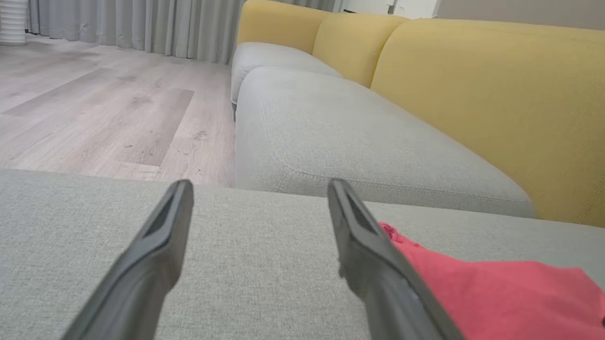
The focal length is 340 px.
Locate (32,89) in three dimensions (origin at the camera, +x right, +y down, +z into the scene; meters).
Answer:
(-1.404, -0.421, 1.576)

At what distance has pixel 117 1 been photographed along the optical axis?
9.903 feet

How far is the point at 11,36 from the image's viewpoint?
2.317 metres

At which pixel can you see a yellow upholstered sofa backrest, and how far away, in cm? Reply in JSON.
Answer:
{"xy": [509, 99], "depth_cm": 88.2}

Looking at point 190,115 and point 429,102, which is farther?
point 190,115

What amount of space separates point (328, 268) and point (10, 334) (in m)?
0.221

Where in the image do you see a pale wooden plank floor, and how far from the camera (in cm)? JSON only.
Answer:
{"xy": [21, 106], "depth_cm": 135.6}

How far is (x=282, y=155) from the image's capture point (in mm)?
632

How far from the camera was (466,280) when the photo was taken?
23.6 cm

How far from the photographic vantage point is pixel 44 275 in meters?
0.212

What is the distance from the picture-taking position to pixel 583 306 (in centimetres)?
25.2

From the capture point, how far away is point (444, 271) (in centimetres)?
23.8

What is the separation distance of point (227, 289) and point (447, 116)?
1012mm

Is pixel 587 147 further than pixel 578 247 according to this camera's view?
Yes

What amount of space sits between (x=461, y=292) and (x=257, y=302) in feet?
0.437

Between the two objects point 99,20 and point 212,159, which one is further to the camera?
point 99,20

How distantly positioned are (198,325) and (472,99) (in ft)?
3.284

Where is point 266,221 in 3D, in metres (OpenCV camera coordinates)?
(-0.037, 0.052, 0.341)

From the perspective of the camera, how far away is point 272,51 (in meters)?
2.101
